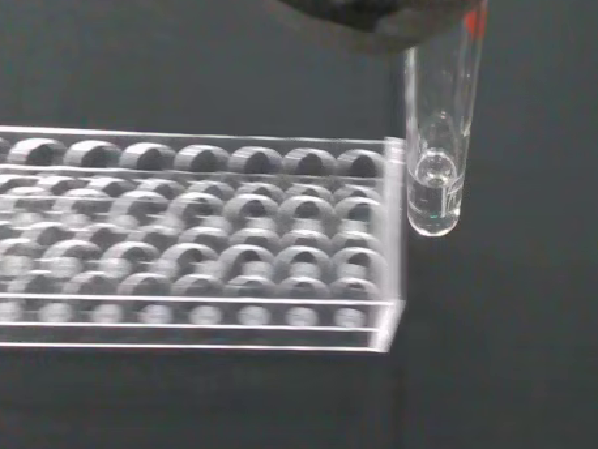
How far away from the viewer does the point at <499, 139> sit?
Approximately 17.8 inches
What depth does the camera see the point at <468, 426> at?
Approximately 15.0 inches
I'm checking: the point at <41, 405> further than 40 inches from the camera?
No
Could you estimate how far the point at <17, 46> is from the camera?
Approximately 18.8 inches
